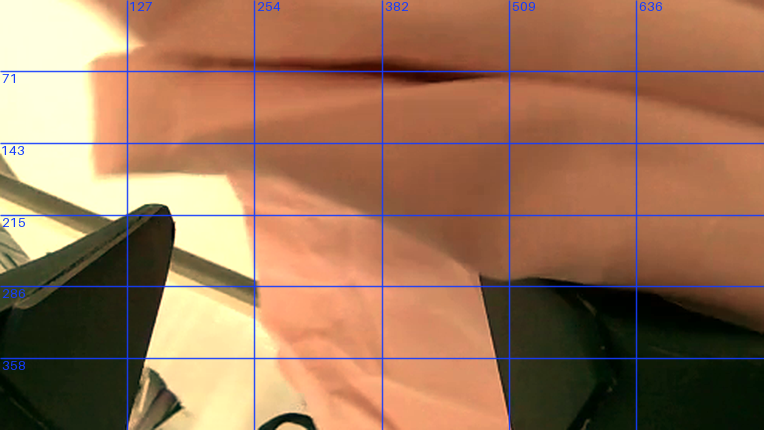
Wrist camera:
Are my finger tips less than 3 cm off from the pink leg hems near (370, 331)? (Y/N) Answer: N.
